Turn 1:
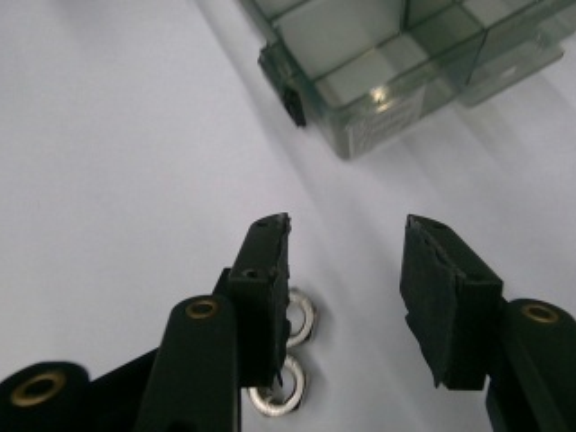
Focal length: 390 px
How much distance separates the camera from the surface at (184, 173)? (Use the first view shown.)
7.5 inches from the camera.
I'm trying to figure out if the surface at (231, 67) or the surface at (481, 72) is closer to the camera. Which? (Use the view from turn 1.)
The surface at (481, 72) is nearer the lens.
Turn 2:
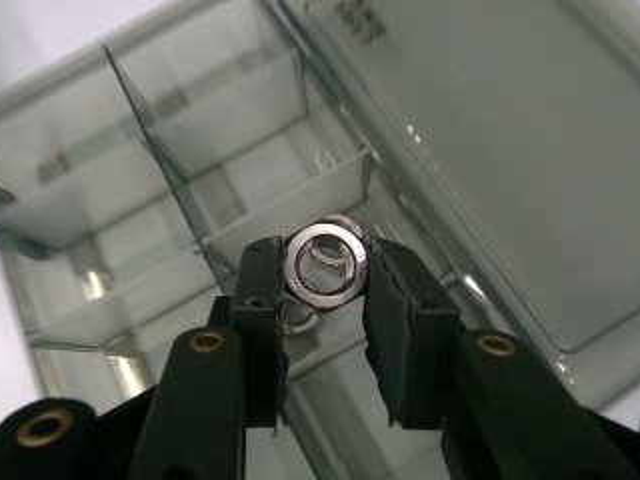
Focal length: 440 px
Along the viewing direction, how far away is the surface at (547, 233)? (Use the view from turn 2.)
6.9 inches or so.
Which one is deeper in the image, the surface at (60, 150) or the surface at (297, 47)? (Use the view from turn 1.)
Looks like the surface at (60, 150).
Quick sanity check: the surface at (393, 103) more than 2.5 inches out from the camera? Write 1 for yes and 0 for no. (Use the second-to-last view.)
1
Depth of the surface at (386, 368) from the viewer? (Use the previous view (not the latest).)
About 5.7 inches from the camera.
